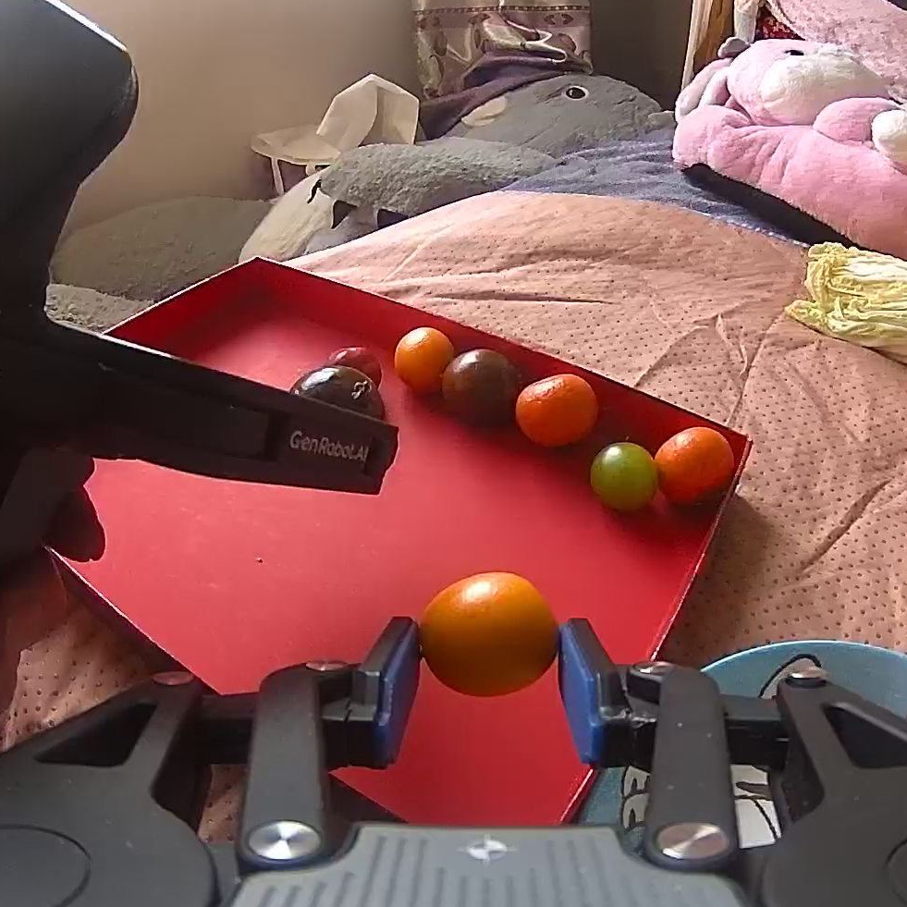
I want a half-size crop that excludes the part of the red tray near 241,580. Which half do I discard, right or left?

left

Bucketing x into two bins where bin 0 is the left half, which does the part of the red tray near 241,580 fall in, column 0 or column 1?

column 0

